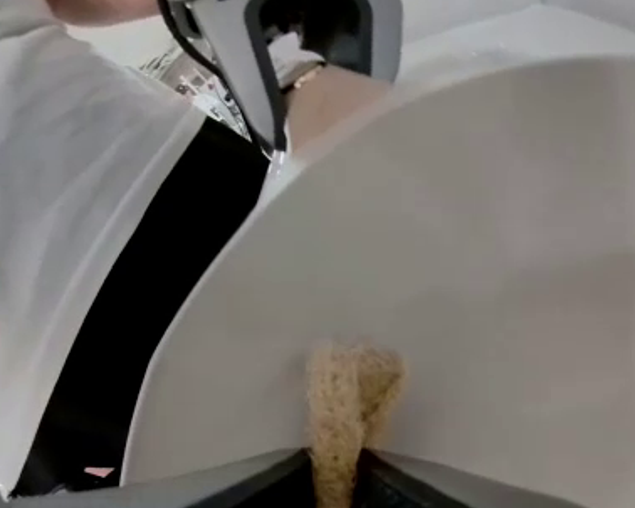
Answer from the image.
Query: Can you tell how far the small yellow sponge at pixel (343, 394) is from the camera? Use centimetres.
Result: 9.1 centimeters
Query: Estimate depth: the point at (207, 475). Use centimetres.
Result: 5.8 centimeters
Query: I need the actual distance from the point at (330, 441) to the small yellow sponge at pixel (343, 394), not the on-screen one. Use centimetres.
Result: 2.0 centimeters
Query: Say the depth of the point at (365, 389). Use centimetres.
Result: 9.7 centimeters
